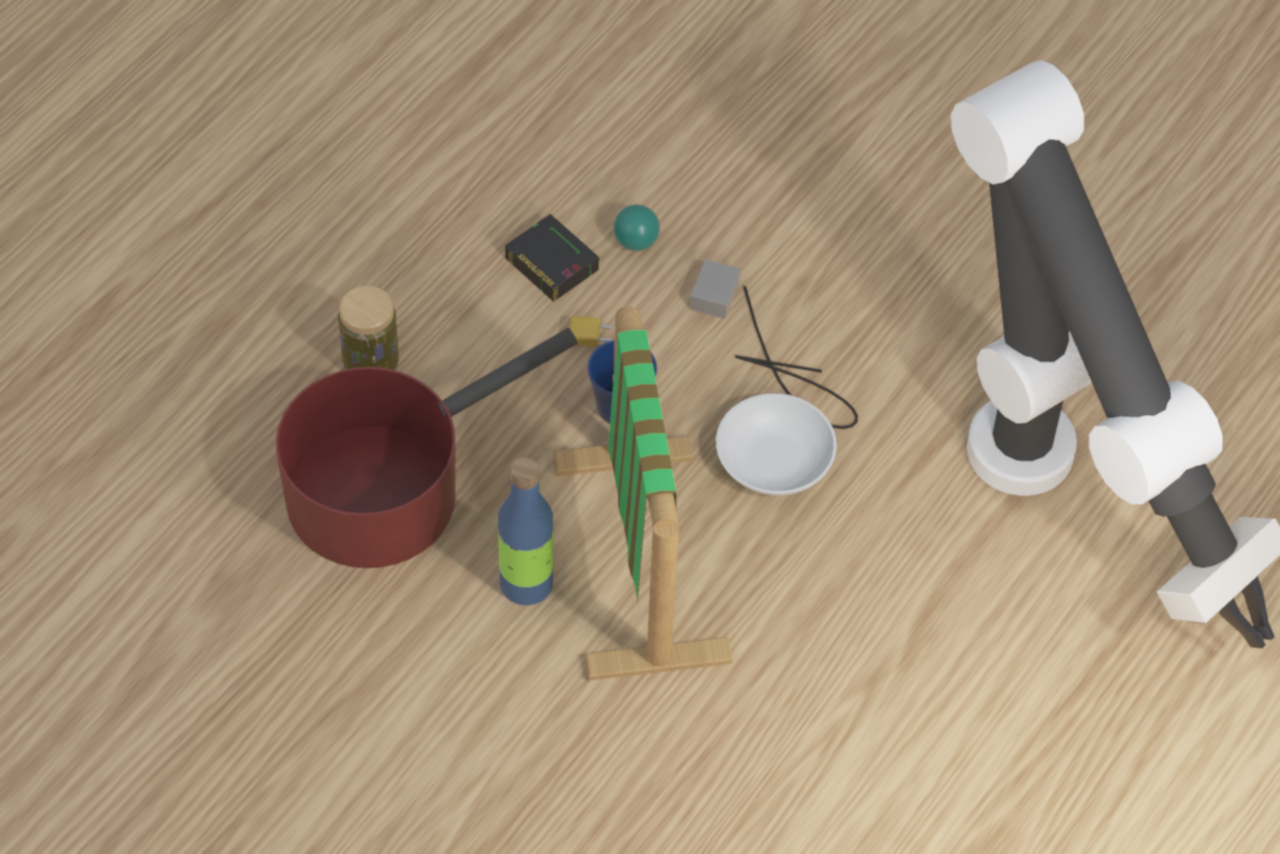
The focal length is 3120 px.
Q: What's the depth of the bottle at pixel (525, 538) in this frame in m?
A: 3.38
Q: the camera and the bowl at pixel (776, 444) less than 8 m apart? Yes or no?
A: Yes.
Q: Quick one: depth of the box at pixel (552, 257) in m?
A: 3.74
